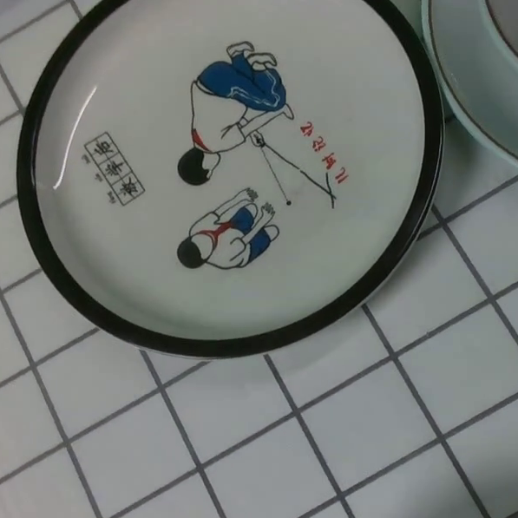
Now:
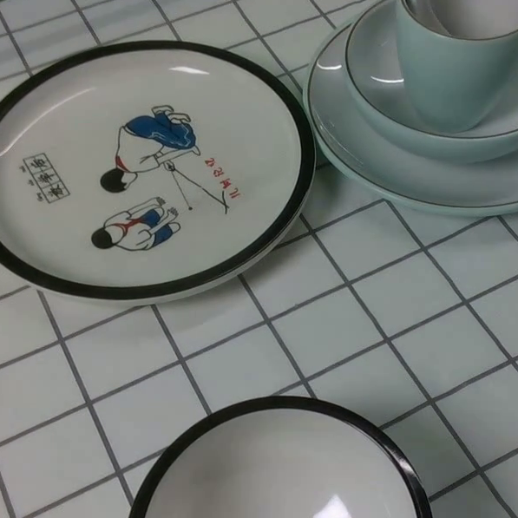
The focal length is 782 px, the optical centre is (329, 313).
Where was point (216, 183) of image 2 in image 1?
[317, 161]
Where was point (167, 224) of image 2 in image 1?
[262, 228]
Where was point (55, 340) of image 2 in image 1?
[155, 388]
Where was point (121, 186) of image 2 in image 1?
[203, 174]
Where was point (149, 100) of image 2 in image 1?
[223, 36]
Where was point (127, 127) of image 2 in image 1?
[199, 81]
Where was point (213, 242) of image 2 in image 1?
[320, 254]
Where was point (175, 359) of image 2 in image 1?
[289, 411]
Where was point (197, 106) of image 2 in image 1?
[283, 41]
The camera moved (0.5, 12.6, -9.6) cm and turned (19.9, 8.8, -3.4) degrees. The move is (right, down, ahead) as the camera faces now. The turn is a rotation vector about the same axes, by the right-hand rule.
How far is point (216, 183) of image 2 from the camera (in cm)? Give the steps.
Match in image 1: (317, 161)
Lens distortion: small
Without the rotation = (317, 161) rotated by (-19.9, -8.8, 3.4) degrees = (196, 432)
Parallax in y = 432 - 183 = 249 px
Pixels from centre = 432 - 313 = 119 px
Depth = (focal length * move down - pixels from centre * move ahead) / parallax = (782 * 12.6 - 119 * (-9.6)) / 249 = (9853.2 - (-1142.4)) / 249 = 10995.6 / 249 = 44.2 cm
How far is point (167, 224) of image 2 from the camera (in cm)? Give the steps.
Match in image 1: (262, 228)
Lens distortion: small
Without the rotation = (262, 228) rotated by (-19.9, -8.8, 3.4) degrees = (131, 497)
Parallax in y = 497 - 224 = 273 px
Pixels from centre = 497 - 313 = 184 px
Depth = (focal length * move down - pixels from centre * move ahead) / parallax = (782 * 12.6 - 184 * (-9.6)) / 273 = (9853.2 - (-1766.4)) / 273 = 11619.6 / 273 = 42.6 cm
